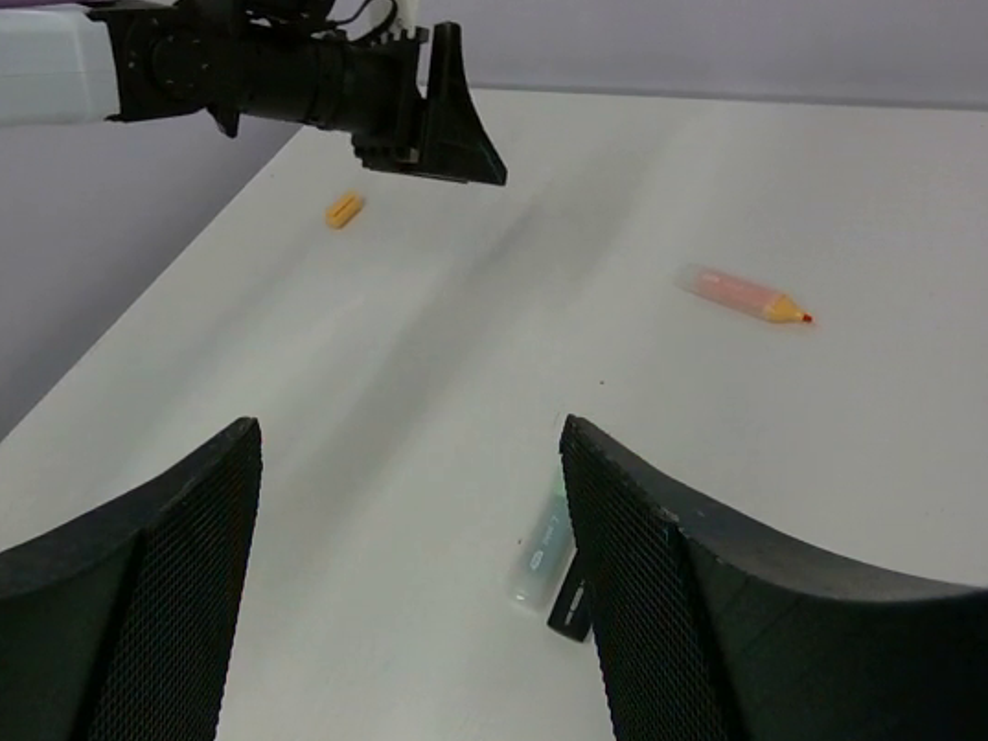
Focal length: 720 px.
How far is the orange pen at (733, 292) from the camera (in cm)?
53.5
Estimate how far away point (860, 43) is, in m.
0.626
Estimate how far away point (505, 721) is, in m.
0.410
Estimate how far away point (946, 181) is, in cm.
55.3
